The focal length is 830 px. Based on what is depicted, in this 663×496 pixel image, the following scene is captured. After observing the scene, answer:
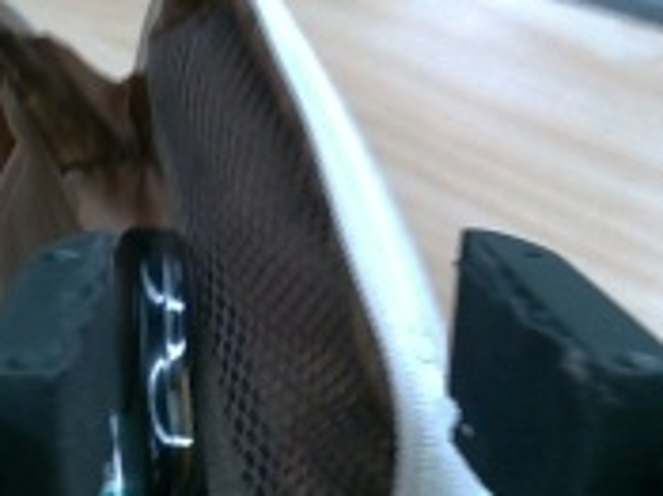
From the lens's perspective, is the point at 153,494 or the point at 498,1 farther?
the point at 498,1

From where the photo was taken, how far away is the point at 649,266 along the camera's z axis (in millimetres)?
283

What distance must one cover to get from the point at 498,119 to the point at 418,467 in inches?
9.49

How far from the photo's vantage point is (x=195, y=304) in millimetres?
202

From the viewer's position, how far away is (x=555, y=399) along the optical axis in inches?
3.05

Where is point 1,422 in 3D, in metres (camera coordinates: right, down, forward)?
(-0.028, 0.015, 0.067)

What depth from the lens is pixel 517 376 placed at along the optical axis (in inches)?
3.30

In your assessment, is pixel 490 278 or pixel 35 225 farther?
pixel 35 225

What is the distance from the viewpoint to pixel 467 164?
316mm

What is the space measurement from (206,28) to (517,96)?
0.513ft

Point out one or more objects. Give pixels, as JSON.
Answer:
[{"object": "mesh-lined lid", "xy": [270, 172]}]

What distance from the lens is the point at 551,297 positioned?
8.5 cm

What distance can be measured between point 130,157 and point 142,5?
0.131 meters

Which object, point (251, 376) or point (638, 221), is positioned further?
point (638, 221)

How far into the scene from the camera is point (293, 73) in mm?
180

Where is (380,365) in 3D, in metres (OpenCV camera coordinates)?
(0.007, 0.017, 0.123)

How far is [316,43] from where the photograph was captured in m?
0.368

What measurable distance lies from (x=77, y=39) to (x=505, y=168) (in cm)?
20.4
